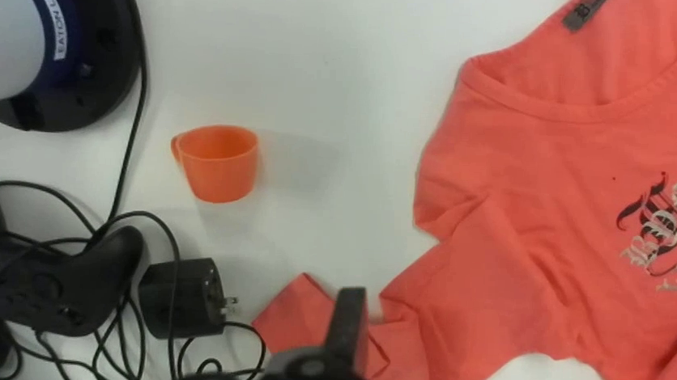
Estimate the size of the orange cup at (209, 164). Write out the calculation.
True size ≈ 5.4 cm
Endpoints: (178, 164), (257, 164)
Size in the image = 257 − 178 = 79 px
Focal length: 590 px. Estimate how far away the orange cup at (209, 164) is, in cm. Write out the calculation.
Depth = focal length × true size ÷ size in the image = 590 × 5.4 ÷ 79 = 40.3 cm
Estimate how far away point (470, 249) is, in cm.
47.1
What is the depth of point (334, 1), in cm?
42.1
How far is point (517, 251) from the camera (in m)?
0.460
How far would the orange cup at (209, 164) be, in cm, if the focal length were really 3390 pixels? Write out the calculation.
Depth = focal length × true size ÷ size in the image = 3390 × 5.4 ÷ 79 = 231.7 cm
